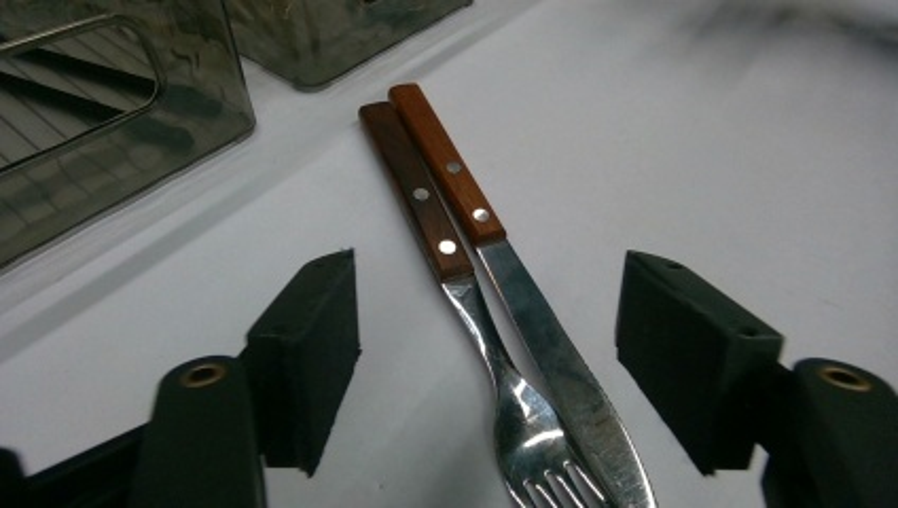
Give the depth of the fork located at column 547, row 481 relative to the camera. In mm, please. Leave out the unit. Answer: 122
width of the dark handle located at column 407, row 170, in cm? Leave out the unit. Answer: 1.4
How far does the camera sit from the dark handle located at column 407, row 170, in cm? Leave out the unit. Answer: 18.1
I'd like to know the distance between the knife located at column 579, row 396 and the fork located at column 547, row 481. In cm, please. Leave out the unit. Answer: 2.5
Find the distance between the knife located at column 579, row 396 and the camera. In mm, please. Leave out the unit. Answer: 134
